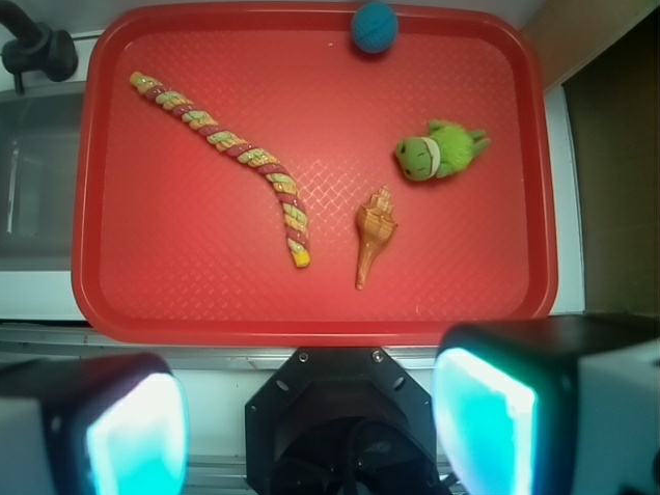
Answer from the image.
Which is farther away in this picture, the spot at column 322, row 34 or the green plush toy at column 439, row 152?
It's the spot at column 322, row 34.
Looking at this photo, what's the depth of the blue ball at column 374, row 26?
It's roughly 283mm from the lens.
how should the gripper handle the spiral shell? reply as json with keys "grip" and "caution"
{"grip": "close gently around the wider middle part", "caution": "don't squeeze hard or press on the thin tip, it could snap"}
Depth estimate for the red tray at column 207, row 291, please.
About 281mm.
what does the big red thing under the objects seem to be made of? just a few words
hard textured plastic
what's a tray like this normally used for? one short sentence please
it's normally used for carrying food and drinks.
